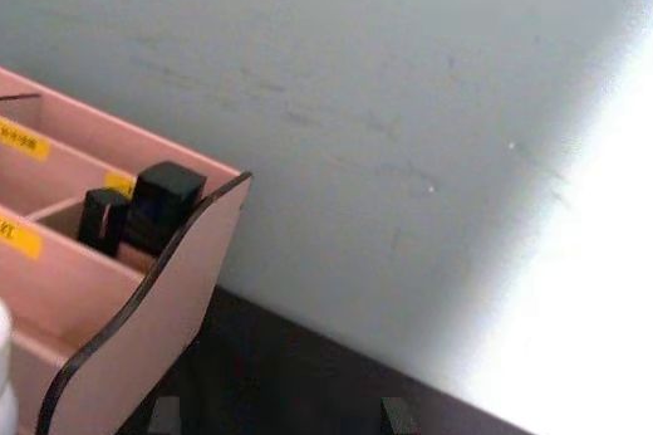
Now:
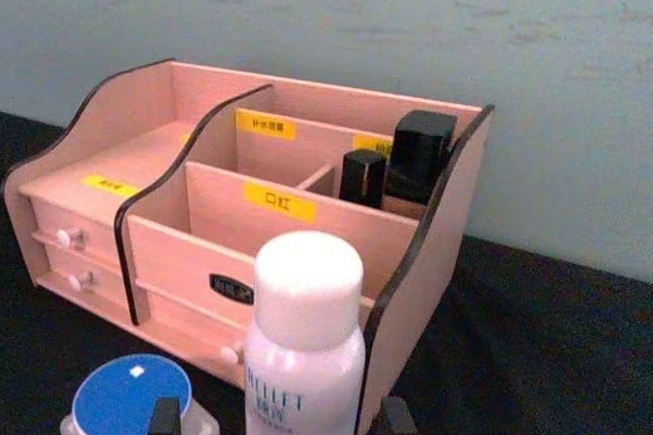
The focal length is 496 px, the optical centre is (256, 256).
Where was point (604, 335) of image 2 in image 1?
[319, 401]
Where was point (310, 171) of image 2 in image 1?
[55, 200]
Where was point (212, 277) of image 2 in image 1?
out of view
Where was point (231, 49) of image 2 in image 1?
[14, 44]
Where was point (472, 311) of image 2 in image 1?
[209, 368]
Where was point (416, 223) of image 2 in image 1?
[140, 278]
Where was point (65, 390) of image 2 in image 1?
out of view
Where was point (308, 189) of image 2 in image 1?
[41, 220]
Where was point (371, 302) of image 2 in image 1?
[63, 361]
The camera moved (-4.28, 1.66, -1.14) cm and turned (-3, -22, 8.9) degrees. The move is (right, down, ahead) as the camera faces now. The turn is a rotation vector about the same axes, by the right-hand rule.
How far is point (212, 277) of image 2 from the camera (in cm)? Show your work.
Same point in image 1: out of view, so can't triangulate
Estimated depth ≈ 27.7 cm
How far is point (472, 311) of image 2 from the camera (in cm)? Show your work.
Same point in image 1: (209, 368)
Lens distortion: small
Corrected for the turn = (209, 368) rotated by (3, 22, -8.9) degrees = (419, 336)
Parallax in x = 419 − 472 = -53 px
Pixels from centre = 419 − 256 = 163 px
Depth = (focal length × move right − pixels from centre × move ahead) ÷ parallax = (496 × (-4.28) − 163 × (-1.14)) ÷ (-53) = (-2122.88 − (-185.82)) ÷ (-53) = -1937.06 ÷ (-53) = 36.5 cm
